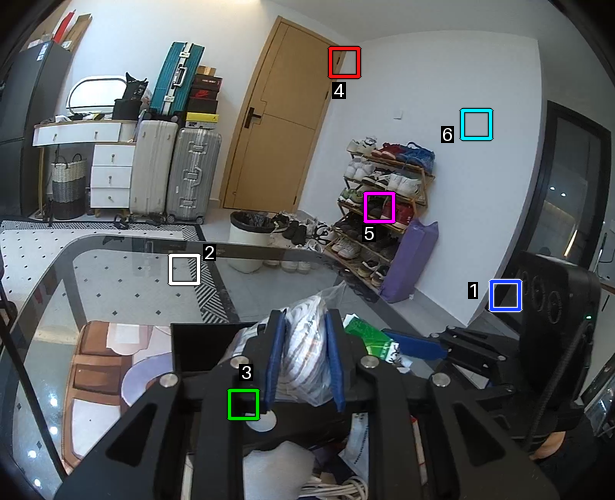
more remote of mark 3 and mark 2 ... Mark 2.
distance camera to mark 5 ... 1.63 m.
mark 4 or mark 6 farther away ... Mark 4.
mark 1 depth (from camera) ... 1.47 m.
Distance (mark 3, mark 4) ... 3.02 m.
